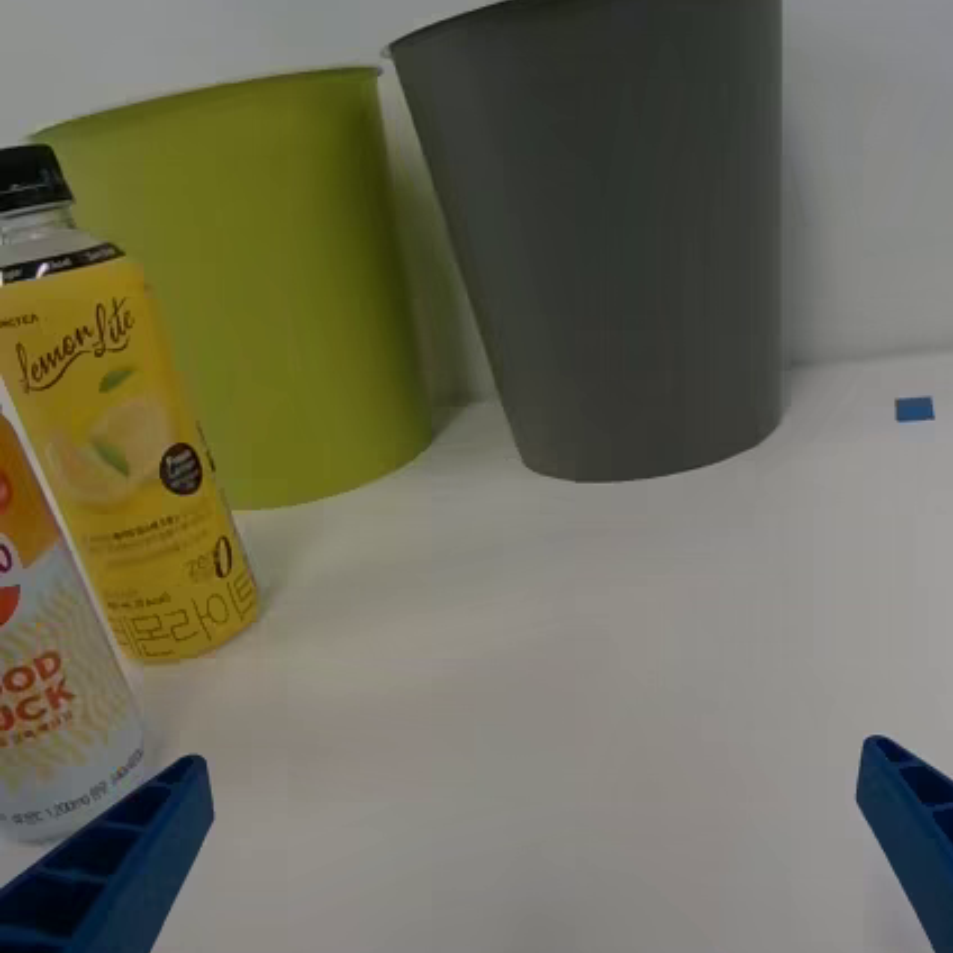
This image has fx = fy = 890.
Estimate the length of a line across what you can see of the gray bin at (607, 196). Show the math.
Physical size: about 16.2 cm
Opposite edges: (461, 267), (777, 188)
Apparent size = sqrt((777 - 461)^2 + (267 - 188)^2) = 326 px
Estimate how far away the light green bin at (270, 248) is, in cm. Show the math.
Physical size: about 22.4 cm
Opposite edges: (204, 91), (286, 503)
Apparent size = sqrt((286 - 204)^2 + (503 - 91)^2) = 420 px
Distance = focal length * physical size / apparent size = 890 * 22.4 / 420 = 47.5 cm
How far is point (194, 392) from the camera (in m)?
0.498
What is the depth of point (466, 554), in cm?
41.9
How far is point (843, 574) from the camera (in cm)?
33.6
